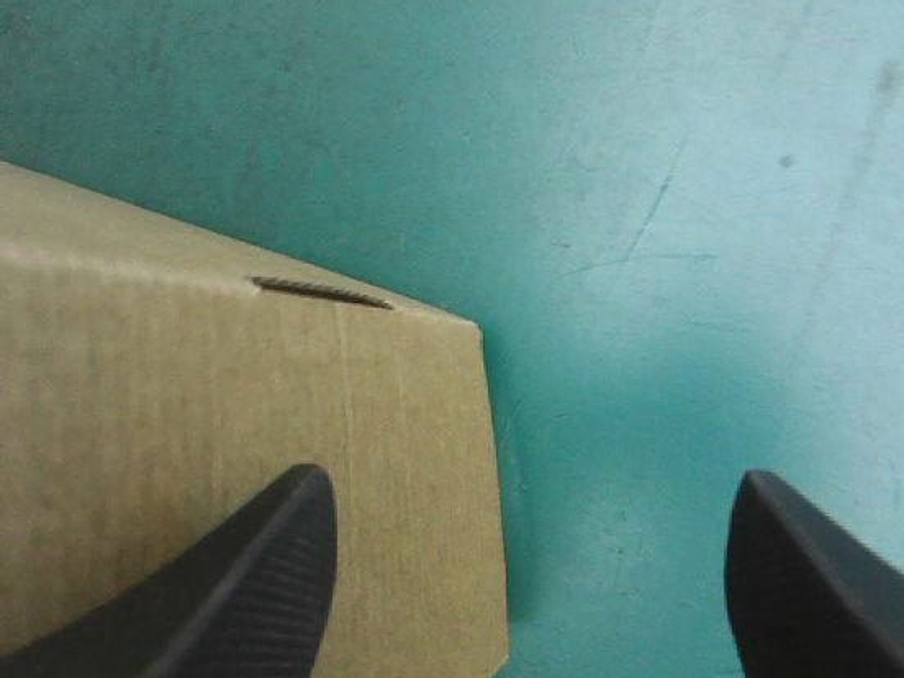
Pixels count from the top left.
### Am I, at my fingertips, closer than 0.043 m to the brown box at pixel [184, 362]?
no

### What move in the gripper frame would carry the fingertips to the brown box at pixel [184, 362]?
left: 0.054 m, up: 0.021 m and forward: 0.014 m

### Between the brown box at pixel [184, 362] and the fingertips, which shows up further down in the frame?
the fingertips

